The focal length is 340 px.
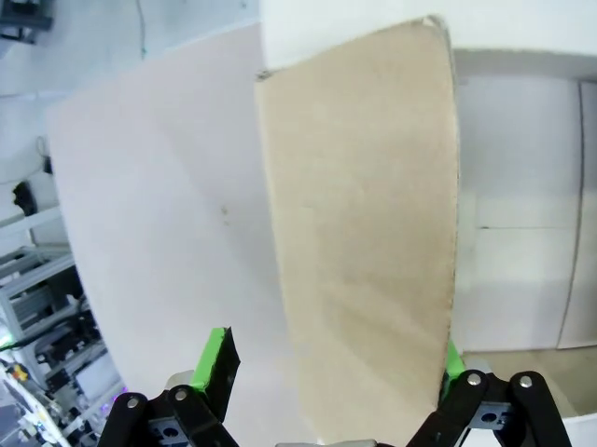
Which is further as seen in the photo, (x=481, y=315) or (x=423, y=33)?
(x=481, y=315)

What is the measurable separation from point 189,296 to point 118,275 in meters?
0.129

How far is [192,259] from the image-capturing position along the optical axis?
366 mm

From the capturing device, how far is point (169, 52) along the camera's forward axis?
0.978 feet

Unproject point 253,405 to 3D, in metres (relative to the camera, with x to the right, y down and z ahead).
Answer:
(-0.061, 0.240, 0.414)

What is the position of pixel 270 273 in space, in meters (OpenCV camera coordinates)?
(-0.027, 0.045, 0.336)

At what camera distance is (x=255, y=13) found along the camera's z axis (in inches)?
41.68

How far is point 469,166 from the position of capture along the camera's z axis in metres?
0.240

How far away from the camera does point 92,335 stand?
1.630m

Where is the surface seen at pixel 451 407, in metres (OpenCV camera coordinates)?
(0.041, 0.048, 0.076)

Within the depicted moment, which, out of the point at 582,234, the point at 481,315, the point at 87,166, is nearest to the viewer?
the point at 582,234

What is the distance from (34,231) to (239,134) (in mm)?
2486

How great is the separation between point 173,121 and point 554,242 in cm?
37.8

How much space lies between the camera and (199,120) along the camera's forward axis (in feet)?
1.018

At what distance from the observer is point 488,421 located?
8.4 cm

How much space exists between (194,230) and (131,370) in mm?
336

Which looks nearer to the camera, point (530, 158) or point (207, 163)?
point (530, 158)

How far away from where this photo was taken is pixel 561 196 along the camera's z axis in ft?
0.716

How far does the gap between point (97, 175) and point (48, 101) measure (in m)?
1.920

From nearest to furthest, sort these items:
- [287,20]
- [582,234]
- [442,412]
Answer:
[442,412]
[287,20]
[582,234]

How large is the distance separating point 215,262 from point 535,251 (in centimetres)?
31.4

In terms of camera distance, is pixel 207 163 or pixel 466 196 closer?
pixel 466 196

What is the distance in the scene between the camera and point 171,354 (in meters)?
0.441
